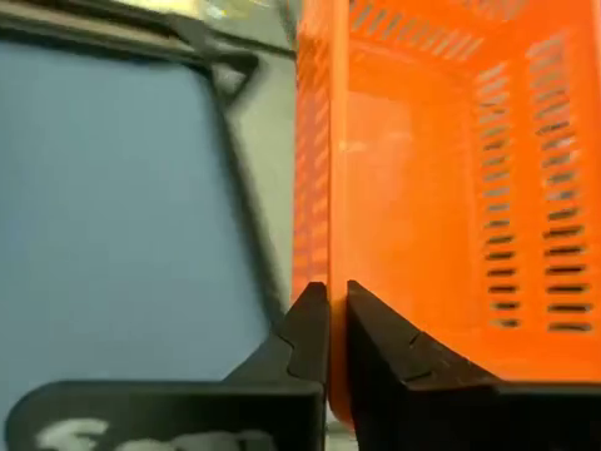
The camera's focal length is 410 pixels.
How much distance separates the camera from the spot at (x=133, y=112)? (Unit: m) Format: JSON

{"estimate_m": 0.426}

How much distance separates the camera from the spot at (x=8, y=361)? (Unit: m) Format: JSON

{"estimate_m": 0.288}

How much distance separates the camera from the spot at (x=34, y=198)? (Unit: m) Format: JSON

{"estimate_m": 0.340}

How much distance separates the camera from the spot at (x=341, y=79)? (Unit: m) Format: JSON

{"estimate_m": 0.111}

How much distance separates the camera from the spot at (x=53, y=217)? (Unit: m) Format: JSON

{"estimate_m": 0.342}

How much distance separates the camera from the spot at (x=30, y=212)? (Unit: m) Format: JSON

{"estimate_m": 0.334}

